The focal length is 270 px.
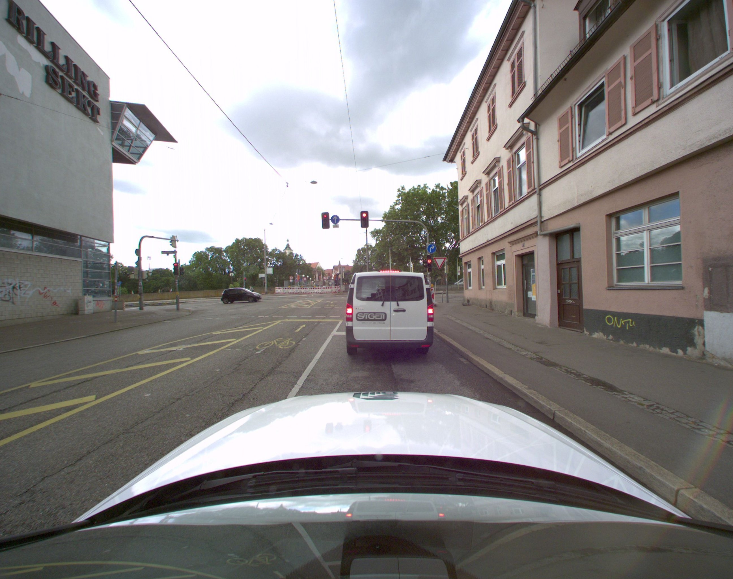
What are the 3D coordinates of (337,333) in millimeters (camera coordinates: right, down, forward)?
(-1106, 1461, 8930)

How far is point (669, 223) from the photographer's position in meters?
5.51

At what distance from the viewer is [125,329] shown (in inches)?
460

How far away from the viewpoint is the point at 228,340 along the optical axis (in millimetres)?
7806

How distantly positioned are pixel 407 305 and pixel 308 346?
119 inches

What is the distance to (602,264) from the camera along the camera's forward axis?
6967 mm

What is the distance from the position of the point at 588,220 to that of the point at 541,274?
250 centimetres

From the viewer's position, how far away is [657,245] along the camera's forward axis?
19.1ft

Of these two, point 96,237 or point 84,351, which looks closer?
point 84,351

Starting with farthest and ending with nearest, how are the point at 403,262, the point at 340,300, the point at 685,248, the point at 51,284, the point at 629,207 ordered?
the point at 403,262 > the point at 340,300 > the point at 51,284 > the point at 629,207 > the point at 685,248

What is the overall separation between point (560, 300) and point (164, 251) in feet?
71.5

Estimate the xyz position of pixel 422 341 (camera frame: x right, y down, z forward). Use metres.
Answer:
(1.02, 1.07, 5.53)

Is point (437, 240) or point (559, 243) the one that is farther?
point (437, 240)

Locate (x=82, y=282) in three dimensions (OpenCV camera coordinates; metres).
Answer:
(-17.86, -0.34, 16.97)

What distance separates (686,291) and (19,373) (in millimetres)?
12738

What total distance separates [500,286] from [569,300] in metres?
4.92

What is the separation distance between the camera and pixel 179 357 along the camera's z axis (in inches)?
240

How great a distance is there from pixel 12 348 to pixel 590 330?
16723 millimetres

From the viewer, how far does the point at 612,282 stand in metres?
6.83

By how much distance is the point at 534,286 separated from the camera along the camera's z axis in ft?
33.6

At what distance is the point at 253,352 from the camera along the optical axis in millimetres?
6385

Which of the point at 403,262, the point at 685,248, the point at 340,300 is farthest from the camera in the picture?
the point at 403,262

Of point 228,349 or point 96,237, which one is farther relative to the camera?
point 96,237
